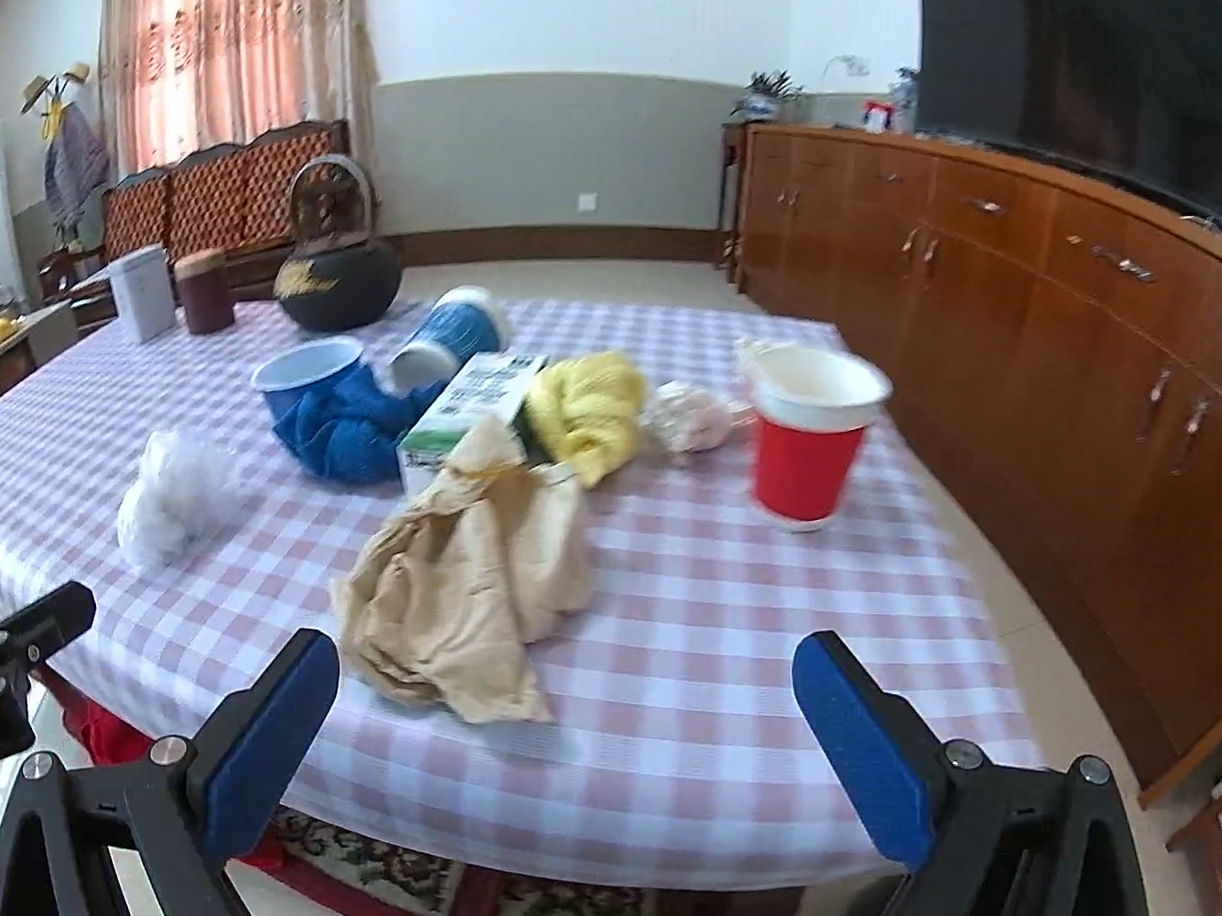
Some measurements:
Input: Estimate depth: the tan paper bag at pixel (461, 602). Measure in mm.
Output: It's about 201 millimeters away.
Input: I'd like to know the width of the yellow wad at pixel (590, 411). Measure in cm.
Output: 7.1 centimeters, roughly.
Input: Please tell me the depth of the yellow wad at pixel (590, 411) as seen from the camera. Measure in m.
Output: The camera is 0.296 meters from the yellow wad at pixel (590, 411).
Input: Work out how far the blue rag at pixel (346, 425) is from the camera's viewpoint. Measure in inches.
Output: Estimated at 11.8 inches.
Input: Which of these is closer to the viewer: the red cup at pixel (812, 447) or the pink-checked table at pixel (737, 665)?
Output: It looks like the pink-checked table is nearer.
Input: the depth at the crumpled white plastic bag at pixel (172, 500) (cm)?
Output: It's about 24.4 centimeters away.
